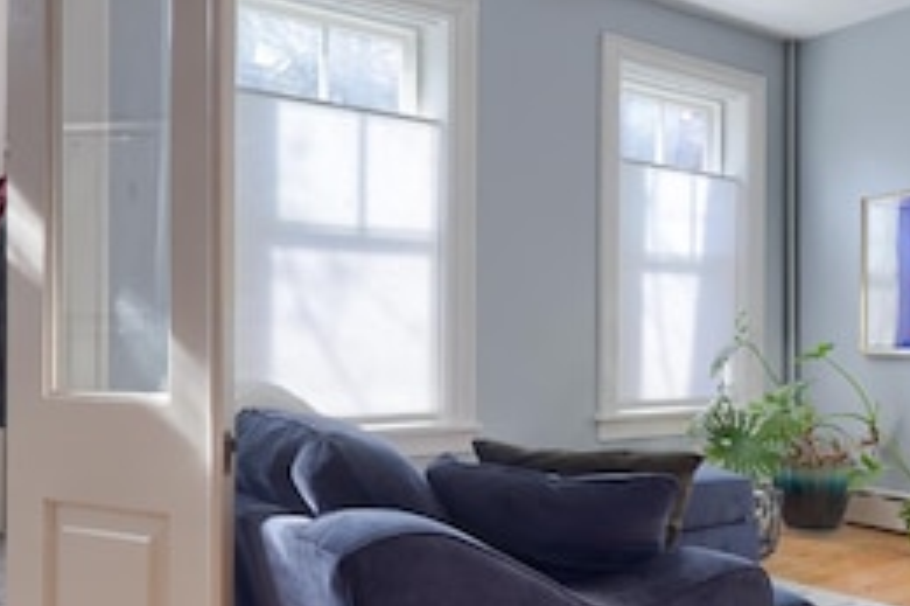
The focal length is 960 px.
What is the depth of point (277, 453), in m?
2.028
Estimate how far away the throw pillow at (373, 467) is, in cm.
176.1
